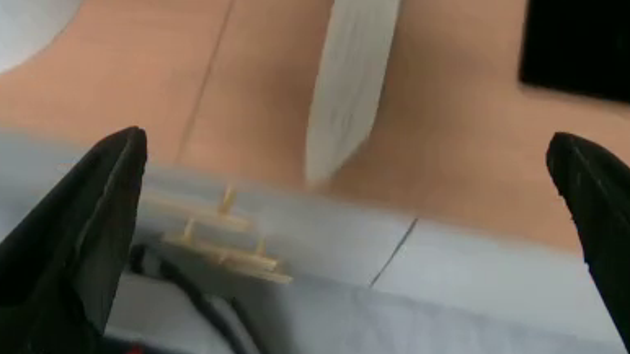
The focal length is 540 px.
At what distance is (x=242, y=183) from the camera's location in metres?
0.34

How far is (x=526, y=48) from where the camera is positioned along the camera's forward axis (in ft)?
1.17

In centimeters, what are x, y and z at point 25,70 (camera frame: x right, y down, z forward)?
(-19.7, -7.2, 35.9)

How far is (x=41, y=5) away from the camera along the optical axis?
0.33 metres

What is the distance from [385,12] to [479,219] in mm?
148

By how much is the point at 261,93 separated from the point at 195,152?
0.06m

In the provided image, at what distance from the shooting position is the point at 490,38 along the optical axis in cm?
36.0

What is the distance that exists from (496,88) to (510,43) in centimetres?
3.7

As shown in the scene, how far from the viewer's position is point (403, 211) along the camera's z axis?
1.083 feet

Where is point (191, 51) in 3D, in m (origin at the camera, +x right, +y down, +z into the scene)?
(-0.084, -0.086, 0.363)

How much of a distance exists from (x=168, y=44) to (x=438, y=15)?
187mm

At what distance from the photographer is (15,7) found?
0.32 m

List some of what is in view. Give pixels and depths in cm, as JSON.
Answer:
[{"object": "knife", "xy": [361, 61], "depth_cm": 34.3}]

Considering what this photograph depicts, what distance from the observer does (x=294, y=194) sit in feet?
1.10

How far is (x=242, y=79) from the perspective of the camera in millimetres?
356
